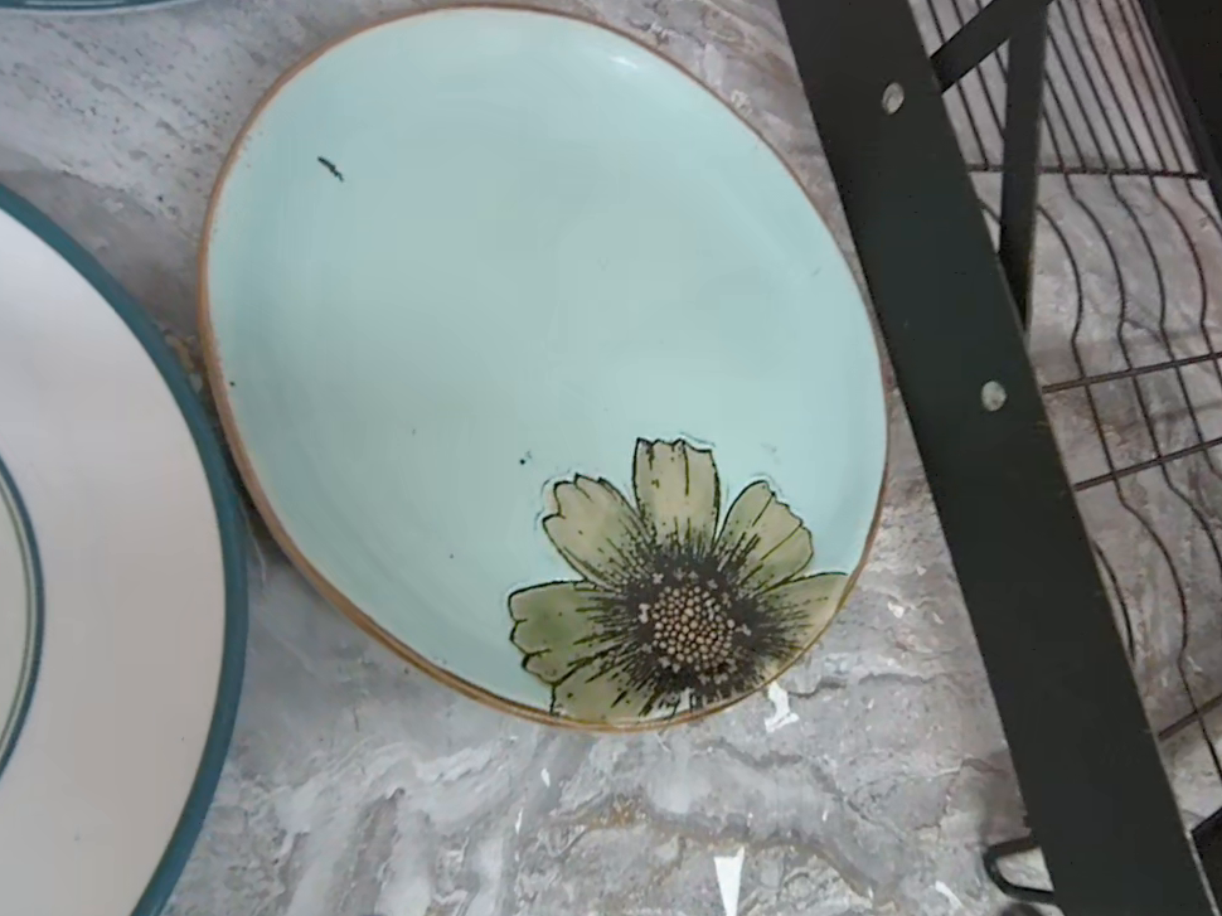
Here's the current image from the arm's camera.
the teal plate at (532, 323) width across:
8 in
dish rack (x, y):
(937, 323)
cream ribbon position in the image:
Cream ribbon not found
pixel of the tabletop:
(532, 875)
